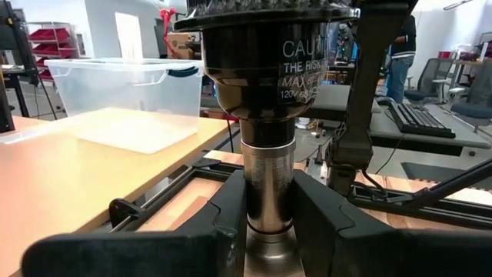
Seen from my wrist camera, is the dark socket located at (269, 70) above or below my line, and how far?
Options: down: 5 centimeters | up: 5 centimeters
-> up: 5 centimeters
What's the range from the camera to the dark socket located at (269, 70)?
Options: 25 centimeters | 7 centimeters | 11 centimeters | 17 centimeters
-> 7 centimeters
